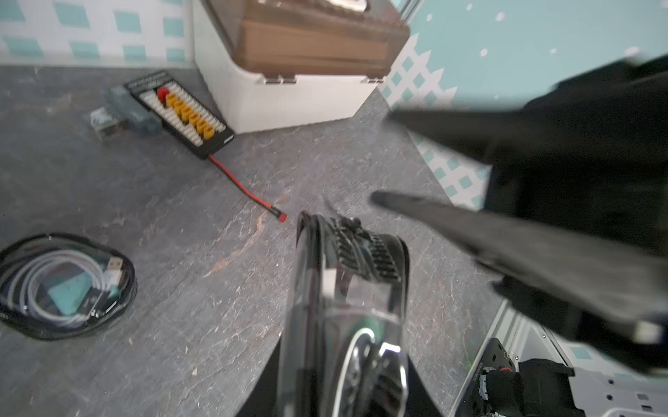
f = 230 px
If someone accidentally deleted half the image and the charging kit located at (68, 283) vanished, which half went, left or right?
left
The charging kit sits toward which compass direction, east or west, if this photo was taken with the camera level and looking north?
west
